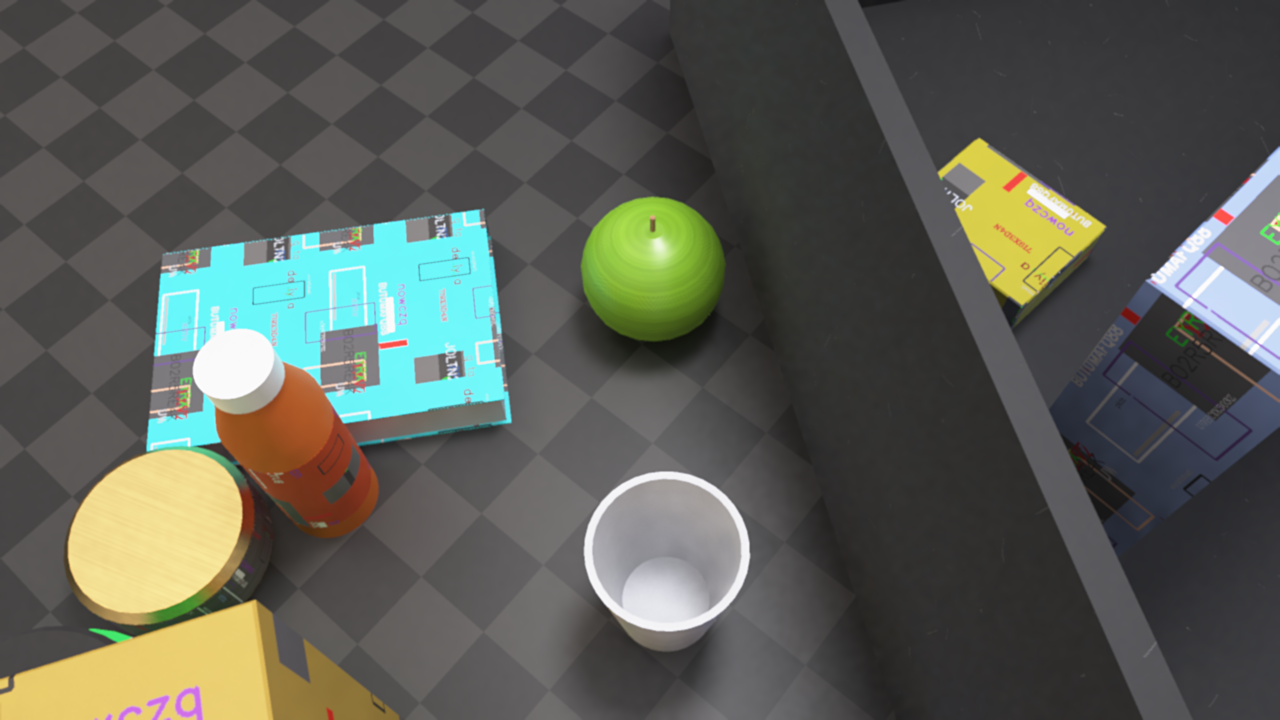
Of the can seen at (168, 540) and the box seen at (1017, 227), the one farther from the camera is the box.
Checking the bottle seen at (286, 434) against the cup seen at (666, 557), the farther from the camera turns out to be the cup.
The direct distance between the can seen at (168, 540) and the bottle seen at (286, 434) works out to 10cm.
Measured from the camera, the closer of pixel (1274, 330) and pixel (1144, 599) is pixel (1274, 330).
